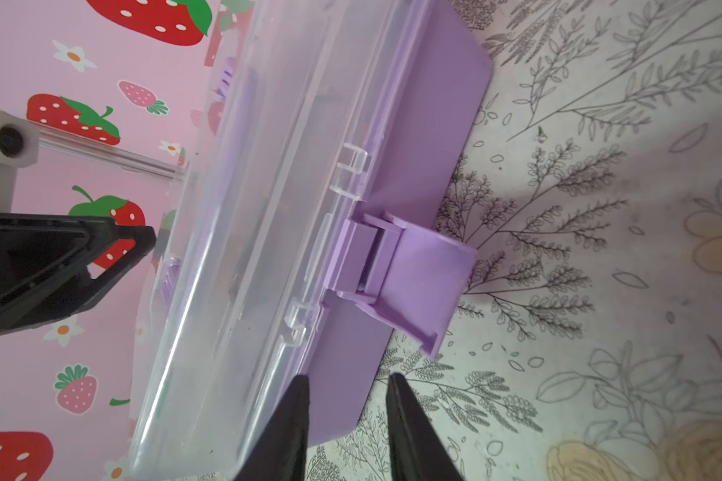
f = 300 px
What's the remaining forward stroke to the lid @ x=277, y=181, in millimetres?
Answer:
57 millimetres.
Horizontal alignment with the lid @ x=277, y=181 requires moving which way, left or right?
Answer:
Left.
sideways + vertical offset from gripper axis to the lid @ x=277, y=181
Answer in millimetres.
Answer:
Left 28 millimetres; up 46 millimetres.
